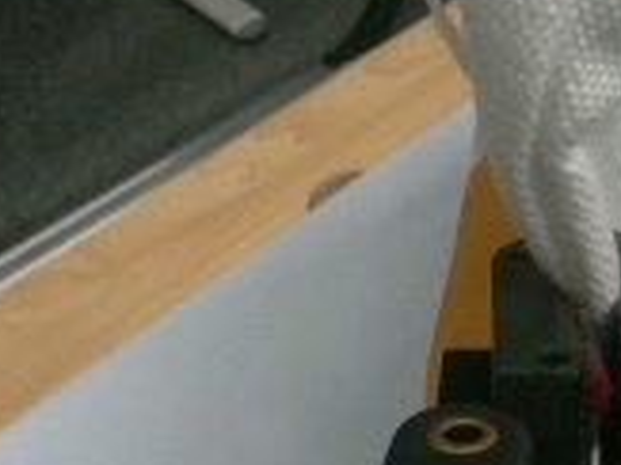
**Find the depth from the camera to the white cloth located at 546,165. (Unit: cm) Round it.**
Approximately 9 cm

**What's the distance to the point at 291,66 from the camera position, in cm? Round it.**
Approximately 152 cm

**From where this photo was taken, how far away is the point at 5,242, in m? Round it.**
Approximately 1.32 m

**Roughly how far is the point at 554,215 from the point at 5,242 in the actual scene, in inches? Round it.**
Approximately 51 in

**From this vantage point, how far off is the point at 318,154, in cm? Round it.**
Approximately 46 cm

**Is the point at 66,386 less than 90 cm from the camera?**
Yes

